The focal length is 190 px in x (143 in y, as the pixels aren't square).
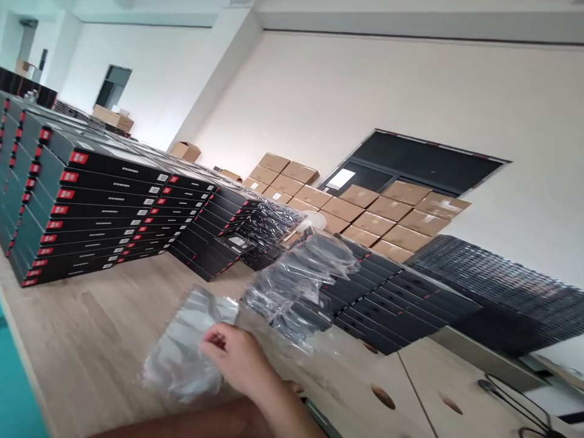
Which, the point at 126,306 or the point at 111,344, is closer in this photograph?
the point at 111,344

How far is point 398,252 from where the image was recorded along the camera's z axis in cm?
248.6

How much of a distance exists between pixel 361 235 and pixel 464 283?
3.590 feet

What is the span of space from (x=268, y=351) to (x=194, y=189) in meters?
0.530

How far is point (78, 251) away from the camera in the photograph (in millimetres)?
236

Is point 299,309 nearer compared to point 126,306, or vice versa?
point 126,306

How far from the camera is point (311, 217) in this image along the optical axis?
7.179 feet

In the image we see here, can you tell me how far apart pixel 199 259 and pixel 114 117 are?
4.529 metres

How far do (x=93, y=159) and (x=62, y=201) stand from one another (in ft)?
0.282

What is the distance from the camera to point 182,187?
37.1cm

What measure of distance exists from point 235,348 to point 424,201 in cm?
249.3

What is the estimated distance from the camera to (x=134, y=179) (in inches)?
9.43

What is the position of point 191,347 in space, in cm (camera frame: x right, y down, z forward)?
(-18.0, 32.0, 32.6)

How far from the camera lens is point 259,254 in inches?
31.51

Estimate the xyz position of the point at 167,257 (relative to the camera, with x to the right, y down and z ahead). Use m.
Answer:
(-0.373, 0.163, 0.514)

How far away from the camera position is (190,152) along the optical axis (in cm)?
278.0

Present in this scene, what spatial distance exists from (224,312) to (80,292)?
12.81 inches

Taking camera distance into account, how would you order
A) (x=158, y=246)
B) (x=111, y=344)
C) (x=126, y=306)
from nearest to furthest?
1. (x=111, y=344)
2. (x=126, y=306)
3. (x=158, y=246)

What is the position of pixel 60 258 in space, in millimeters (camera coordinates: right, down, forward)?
(-376, 91, 214)

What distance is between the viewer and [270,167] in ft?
8.084

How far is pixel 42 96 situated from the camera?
1.148 metres

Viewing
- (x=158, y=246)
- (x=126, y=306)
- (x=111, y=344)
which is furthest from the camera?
(x=158, y=246)
